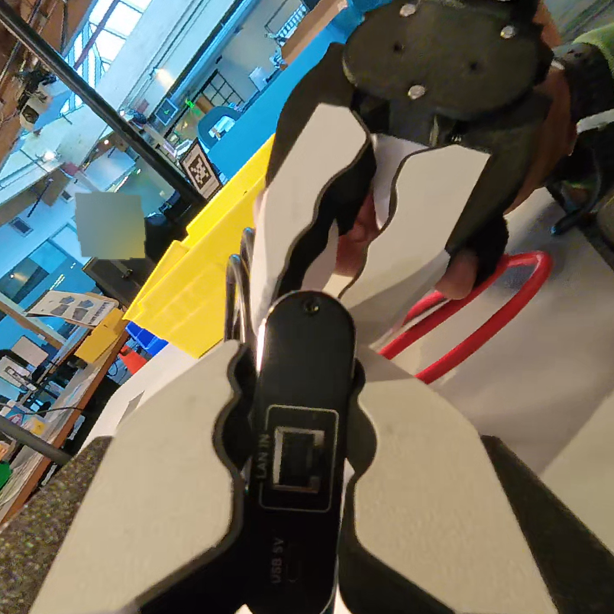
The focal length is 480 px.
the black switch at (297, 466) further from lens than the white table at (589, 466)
No.
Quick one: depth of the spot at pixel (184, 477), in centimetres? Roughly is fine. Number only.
8
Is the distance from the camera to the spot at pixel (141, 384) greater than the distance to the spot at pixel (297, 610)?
Yes.
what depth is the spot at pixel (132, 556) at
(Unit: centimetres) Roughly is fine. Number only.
6
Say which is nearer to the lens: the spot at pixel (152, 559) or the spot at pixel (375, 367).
spot at pixel (152, 559)
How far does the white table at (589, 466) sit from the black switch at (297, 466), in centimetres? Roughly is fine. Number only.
11
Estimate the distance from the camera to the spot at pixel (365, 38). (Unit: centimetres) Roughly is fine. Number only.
21
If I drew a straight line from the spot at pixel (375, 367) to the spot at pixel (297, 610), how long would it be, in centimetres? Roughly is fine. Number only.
6
